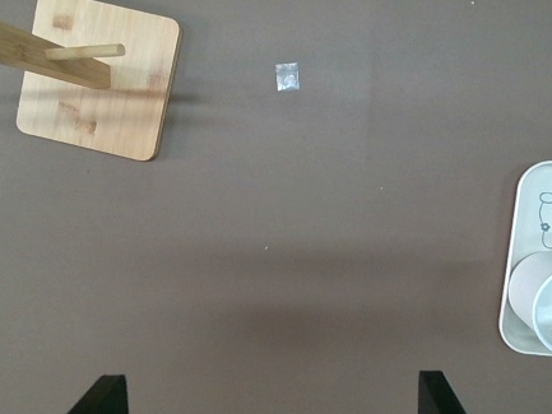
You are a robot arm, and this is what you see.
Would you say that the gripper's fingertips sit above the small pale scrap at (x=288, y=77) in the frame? No.
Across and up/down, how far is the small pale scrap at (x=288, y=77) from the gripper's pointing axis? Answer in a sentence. In the gripper's own frame, pointing the fingers straight at the small pale scrap at (x=288, y=77) calls for a shift of 1.1 cm left and 16.2 cm up.
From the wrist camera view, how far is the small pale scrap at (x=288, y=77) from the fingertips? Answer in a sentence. The Euclidean distance from the gripper fingertips to the small pale scrap at (x=288, y=77) is 42.9 cm.
